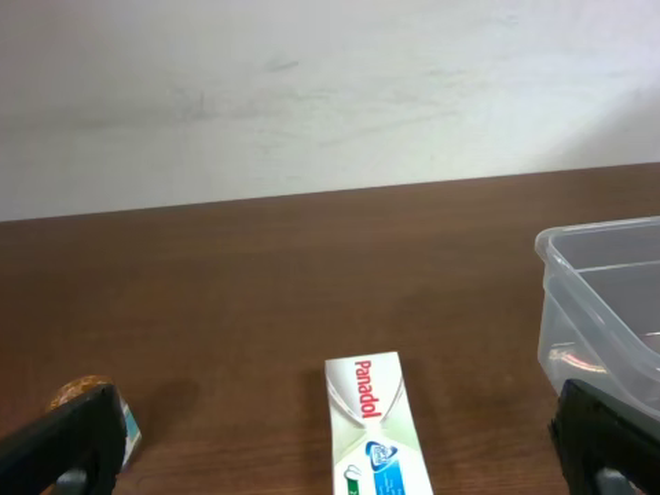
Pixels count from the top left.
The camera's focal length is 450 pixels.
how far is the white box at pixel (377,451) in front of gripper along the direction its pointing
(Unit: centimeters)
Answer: That'd be 9.7 centimeters.
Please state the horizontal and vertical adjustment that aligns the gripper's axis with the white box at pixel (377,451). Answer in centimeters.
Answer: The gripper should go 1.9 centimeters right and 13.2 centimeters down.
